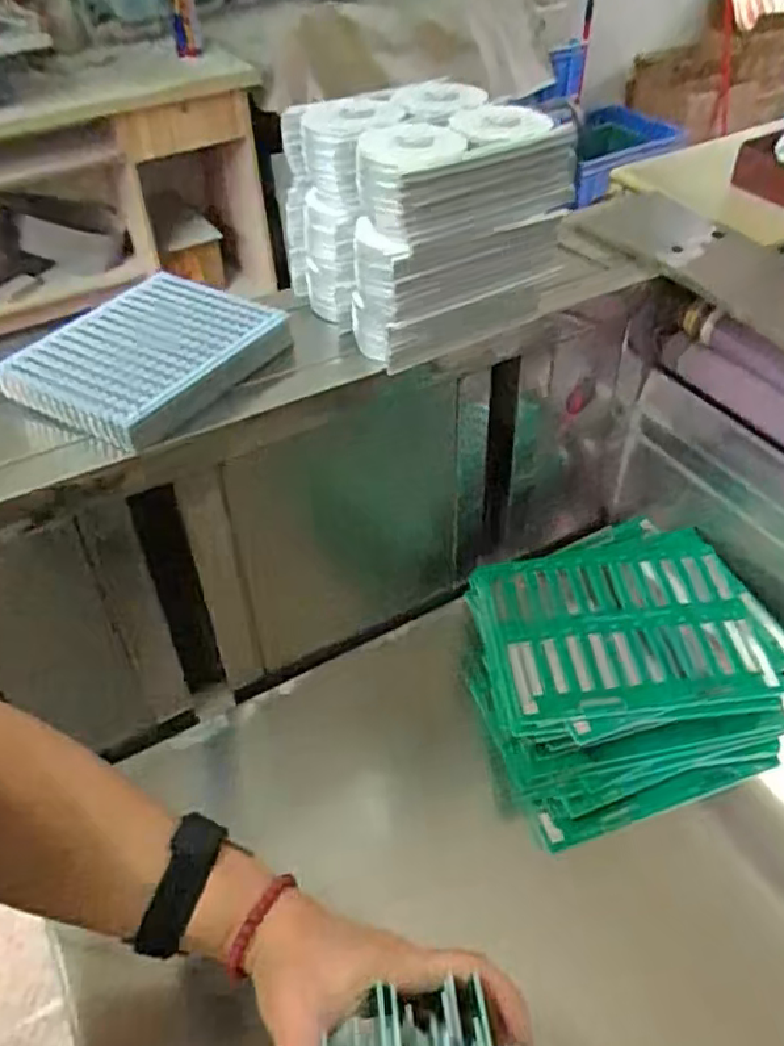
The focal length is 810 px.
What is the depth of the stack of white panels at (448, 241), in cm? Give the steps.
Opposite edges: (284, 206), (570, 206)
Physical span: about 20.1 cm
Apparent span = 570 - 284 = 286 px
Depth = focal length * physical span / apparent span = 810 * 20.1 / 286 = 56.9 cm
